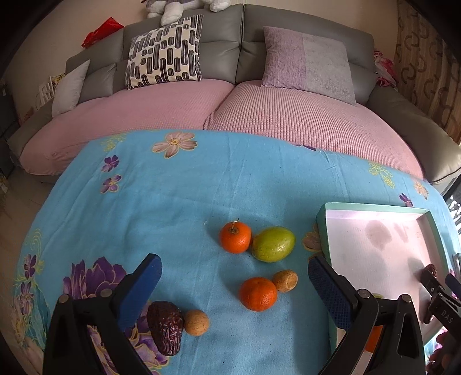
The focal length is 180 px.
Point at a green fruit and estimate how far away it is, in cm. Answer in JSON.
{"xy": [274, 242], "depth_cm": 16.6}
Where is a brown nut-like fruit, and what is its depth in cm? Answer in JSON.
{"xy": [165, 320], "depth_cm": 11.8}
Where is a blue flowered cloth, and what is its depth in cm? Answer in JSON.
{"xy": [137, 194], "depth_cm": 23.3}
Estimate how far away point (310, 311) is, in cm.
14.6
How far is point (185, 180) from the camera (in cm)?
25.0
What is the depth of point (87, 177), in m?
0.250
